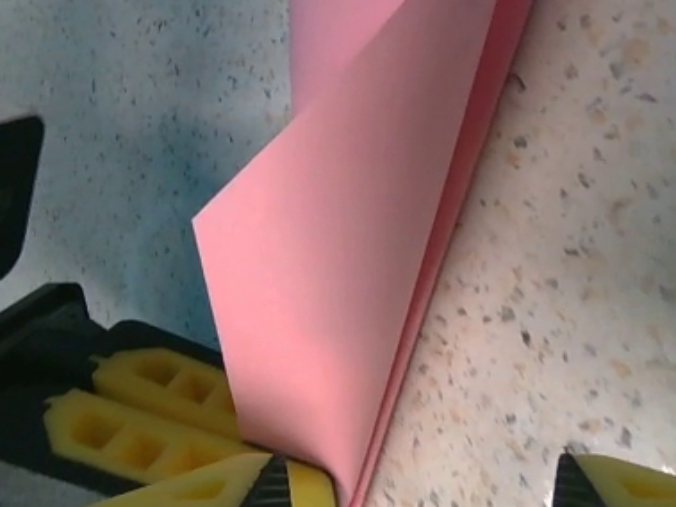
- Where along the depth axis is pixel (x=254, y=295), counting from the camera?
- 134 millimetres.
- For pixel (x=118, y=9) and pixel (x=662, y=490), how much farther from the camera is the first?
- 182 millimetres.
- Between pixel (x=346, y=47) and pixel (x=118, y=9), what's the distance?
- 137 millimetres.
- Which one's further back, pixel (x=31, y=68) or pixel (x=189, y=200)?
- Pixel (x=31, y=68).
